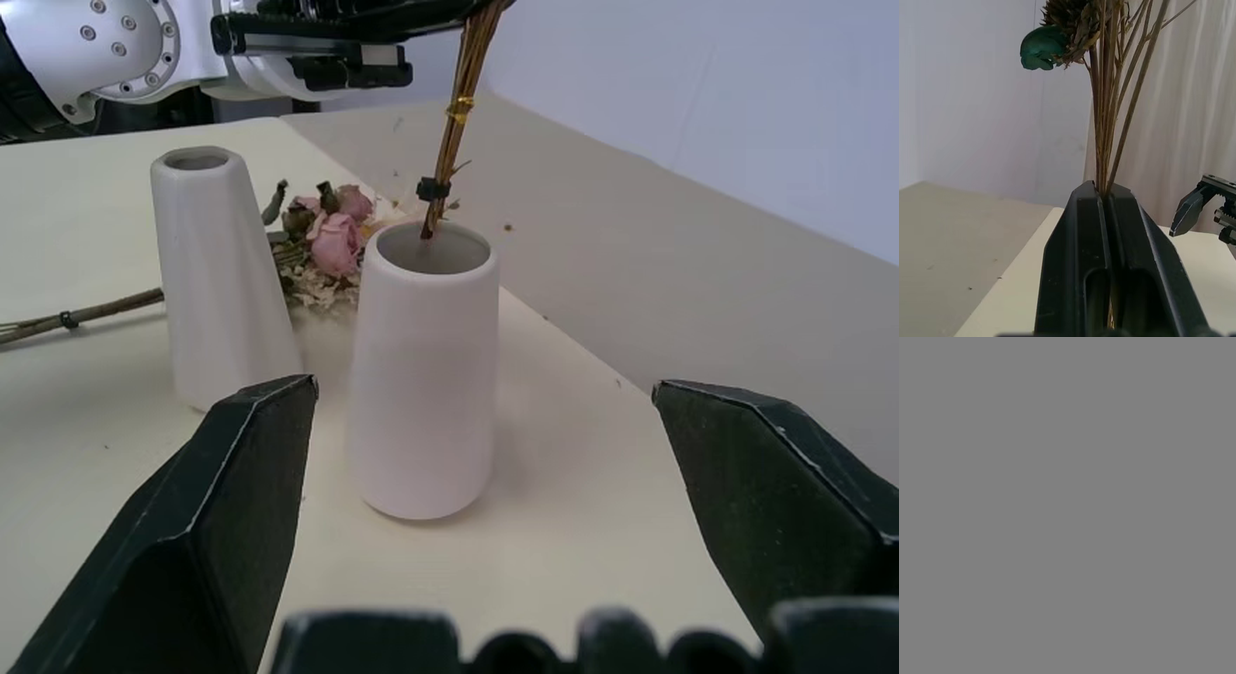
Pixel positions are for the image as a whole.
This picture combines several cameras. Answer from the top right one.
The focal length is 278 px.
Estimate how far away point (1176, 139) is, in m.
1.195
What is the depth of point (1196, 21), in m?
1.079
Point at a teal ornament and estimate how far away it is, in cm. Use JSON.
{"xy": [1044, 47], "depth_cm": 9.6}
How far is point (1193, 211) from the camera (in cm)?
22.6
